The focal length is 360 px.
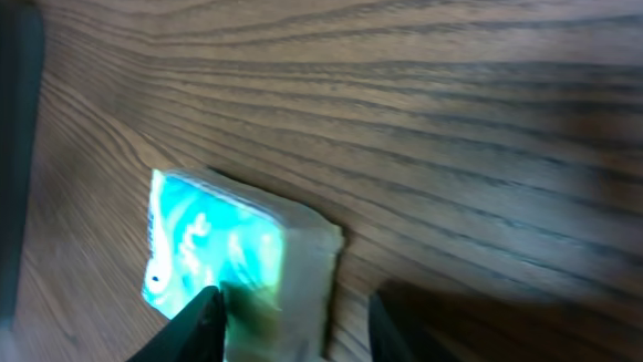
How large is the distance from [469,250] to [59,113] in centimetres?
30.5

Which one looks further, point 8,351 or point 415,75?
point 8,351

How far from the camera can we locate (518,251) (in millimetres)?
83

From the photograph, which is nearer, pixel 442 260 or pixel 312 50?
pixel 442 260

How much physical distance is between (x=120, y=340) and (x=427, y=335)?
204 mm

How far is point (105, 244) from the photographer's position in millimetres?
215

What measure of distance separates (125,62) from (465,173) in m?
0.195

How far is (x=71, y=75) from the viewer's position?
251 mm

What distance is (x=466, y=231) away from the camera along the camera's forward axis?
9.0 cm

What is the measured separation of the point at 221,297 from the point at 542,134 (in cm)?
8.6

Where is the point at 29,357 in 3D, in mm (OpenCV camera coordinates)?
(-268, 162, 317)

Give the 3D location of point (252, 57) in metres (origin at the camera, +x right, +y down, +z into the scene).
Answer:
(-0.026, -0.047, 0.135)

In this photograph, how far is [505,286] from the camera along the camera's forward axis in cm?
8.5

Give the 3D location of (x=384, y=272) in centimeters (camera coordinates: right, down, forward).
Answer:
(1.8, 2.6, 10.3)

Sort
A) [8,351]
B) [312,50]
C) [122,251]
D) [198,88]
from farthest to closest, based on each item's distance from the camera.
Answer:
[8,351]
[122,251]
[198,88]
[312,50]

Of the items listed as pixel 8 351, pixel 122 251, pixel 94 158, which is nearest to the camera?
pixel 122 251

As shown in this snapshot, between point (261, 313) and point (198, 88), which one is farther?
point (198, 88)

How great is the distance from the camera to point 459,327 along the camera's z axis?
91 millimetres

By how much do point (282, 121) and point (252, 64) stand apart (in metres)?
0.028

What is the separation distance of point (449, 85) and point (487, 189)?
28 mm

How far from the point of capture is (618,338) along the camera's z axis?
73 mm

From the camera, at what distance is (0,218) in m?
0.306

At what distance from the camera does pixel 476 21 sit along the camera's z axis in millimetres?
88
